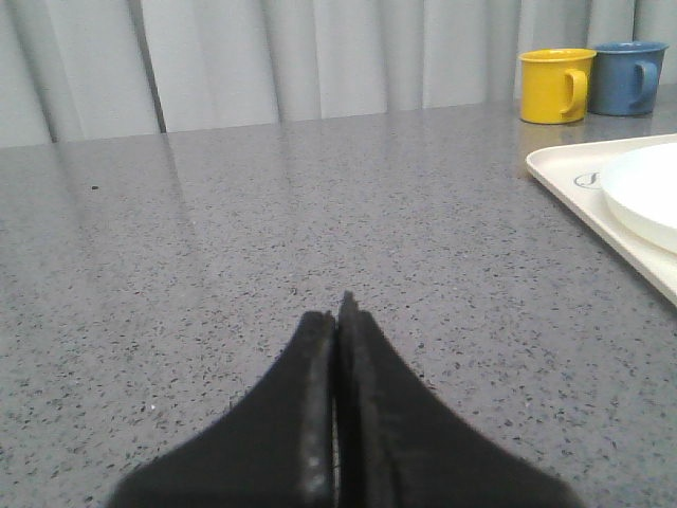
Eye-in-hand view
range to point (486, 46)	68 centimeters
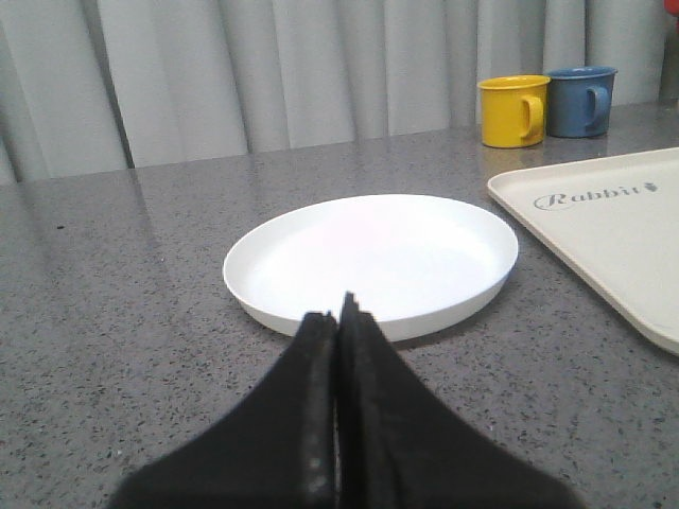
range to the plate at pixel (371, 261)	36 centimeters
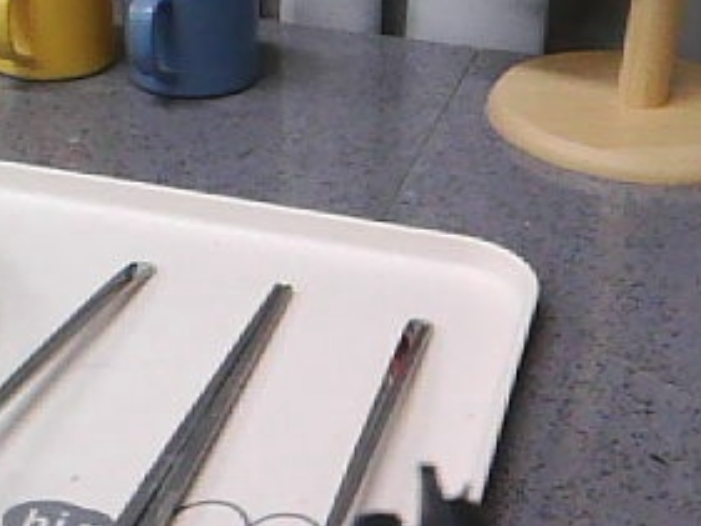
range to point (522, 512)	36 centimeters
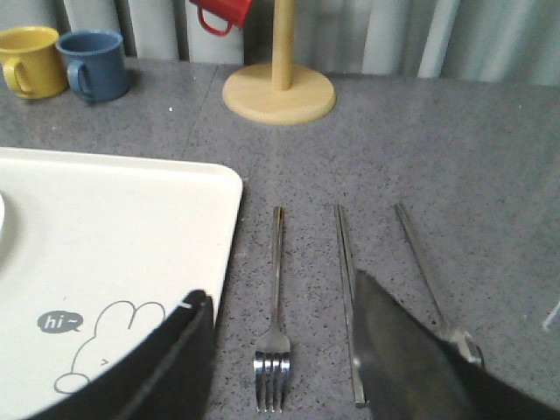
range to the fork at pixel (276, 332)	30 centimeters
